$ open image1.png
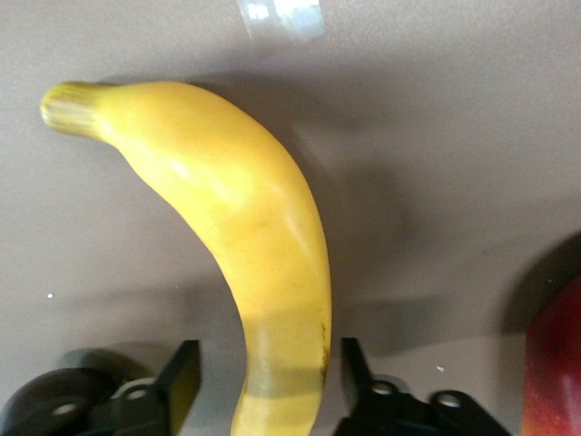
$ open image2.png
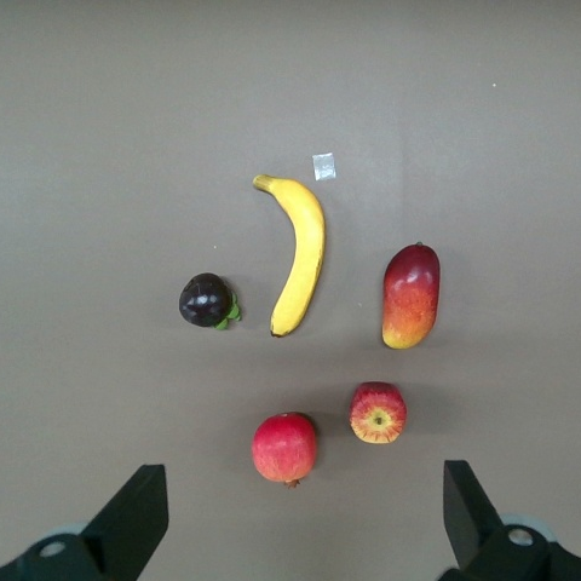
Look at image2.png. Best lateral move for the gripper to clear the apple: left.
